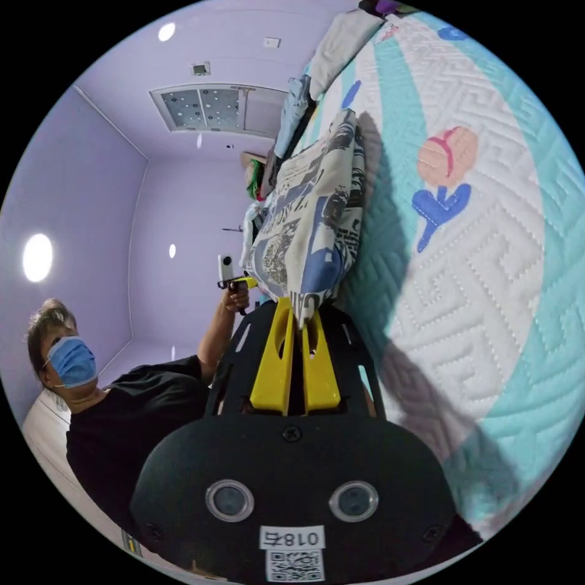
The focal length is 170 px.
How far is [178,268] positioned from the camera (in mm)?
2444

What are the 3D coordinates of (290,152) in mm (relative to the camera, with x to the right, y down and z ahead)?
(-12, -553, 572)

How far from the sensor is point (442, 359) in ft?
0.216

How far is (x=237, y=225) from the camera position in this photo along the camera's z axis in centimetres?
255.1

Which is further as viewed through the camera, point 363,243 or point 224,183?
point 224,183

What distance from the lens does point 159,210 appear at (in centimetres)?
217.1

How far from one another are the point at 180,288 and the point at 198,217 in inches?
45.23

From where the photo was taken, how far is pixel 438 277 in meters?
0.074

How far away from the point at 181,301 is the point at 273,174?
260.4cm

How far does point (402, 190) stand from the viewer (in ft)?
0.342

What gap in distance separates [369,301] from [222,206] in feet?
9.512

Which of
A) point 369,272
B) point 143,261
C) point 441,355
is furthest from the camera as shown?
point 143,261

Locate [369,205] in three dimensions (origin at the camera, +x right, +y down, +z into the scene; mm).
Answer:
(70, -81, 142)

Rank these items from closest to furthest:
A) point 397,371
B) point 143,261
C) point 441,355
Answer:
point 441,355
point 397,371
point 143,261

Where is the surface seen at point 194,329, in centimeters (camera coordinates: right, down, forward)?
(-169.1, 61.3, 271.1)

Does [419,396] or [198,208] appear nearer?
[419,396]

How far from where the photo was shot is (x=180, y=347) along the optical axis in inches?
106.25

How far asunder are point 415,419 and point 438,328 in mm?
60

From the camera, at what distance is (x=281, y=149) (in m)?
0.570

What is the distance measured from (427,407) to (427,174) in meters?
0.147

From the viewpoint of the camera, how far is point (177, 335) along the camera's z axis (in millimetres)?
2643

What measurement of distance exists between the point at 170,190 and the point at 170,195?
92mm

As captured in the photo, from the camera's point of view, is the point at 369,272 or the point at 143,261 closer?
the point at 369,272
